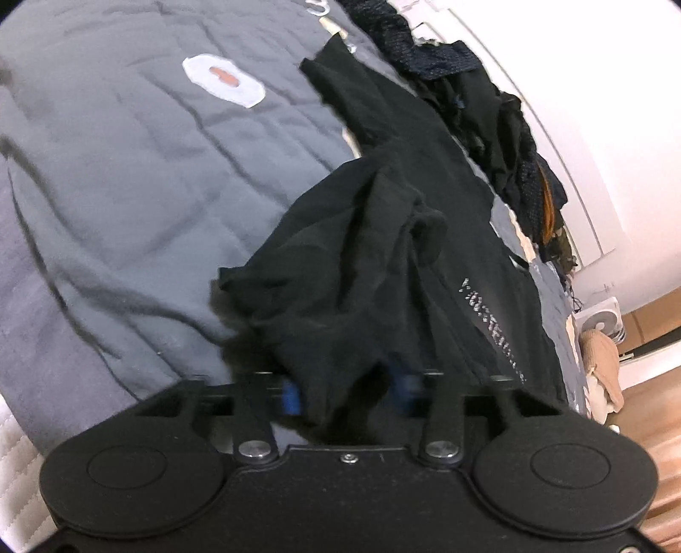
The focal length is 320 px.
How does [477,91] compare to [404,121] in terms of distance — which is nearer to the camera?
[404,121]

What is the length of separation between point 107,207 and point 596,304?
2103 millimetres

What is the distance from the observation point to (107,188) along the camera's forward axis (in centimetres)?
10.8

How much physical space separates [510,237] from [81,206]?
76.7cm

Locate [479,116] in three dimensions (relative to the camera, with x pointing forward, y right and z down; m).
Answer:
(0.631, 0.308, -0.385)

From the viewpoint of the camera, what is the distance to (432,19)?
128.6cm

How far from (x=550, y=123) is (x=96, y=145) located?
1.88 m

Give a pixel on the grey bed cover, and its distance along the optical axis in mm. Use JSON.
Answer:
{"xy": [127, 191], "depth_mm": 115}

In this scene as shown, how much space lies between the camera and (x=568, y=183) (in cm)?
141.1

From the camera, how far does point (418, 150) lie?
337 millimetres

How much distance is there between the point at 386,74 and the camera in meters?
0.49

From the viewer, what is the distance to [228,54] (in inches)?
7.98

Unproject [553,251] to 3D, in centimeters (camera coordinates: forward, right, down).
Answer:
(100.3, 75.9, -10.7)

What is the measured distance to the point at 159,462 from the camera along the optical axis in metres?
0.05

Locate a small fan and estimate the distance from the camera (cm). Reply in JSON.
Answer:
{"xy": [602, 323], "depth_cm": 147.4}

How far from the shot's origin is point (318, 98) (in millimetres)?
271

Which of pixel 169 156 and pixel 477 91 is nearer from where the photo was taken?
pixel 169 156

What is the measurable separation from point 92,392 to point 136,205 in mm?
84

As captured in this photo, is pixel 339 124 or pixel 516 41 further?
pixel 516 41

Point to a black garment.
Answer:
(383, 255)
